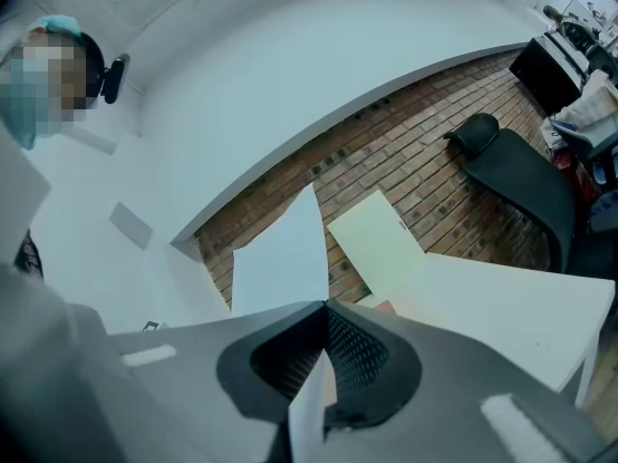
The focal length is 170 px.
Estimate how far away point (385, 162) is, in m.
0.69
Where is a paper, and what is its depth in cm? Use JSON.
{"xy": [376, 241], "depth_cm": 58.5}
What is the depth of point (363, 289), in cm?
63.8
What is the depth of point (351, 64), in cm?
61.3
